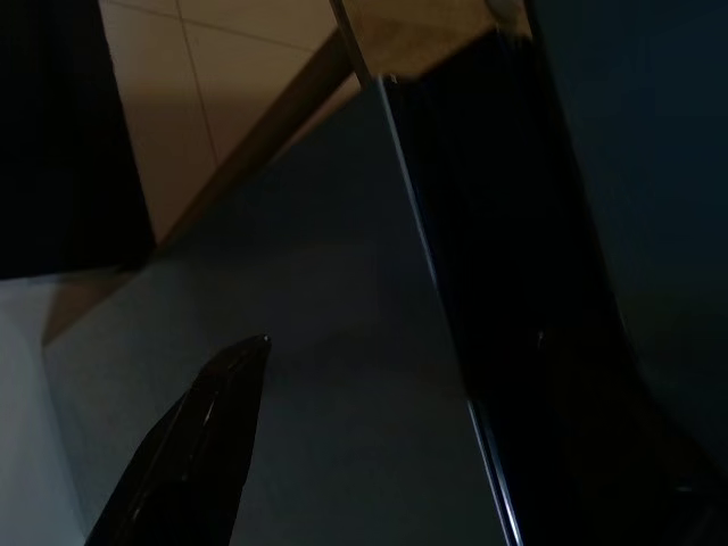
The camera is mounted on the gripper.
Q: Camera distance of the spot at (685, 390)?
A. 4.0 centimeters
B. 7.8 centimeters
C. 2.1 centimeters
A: B. 7.8 centimeters
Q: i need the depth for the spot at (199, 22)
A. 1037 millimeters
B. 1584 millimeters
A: A. 1037 millimeters
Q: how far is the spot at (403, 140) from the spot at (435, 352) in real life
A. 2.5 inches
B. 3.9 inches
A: A. 2.5 inches
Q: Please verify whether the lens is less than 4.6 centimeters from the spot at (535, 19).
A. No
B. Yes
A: A. No
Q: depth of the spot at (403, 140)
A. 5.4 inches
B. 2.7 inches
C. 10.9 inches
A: A. 5.4 inches
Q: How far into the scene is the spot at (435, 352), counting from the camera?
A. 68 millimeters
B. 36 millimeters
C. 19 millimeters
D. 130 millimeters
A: D. 130 millimeters
